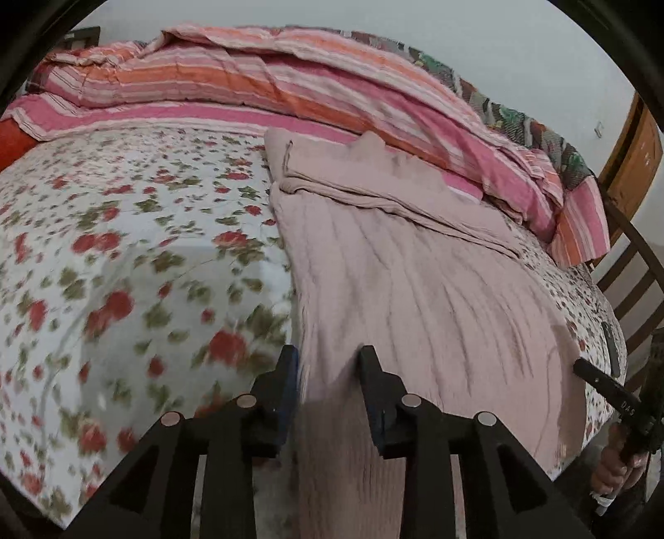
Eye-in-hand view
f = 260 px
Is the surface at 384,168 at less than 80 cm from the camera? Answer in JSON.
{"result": true}
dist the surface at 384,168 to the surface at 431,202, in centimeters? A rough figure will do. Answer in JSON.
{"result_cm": 11}
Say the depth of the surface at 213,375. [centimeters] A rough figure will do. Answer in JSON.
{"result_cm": 10}
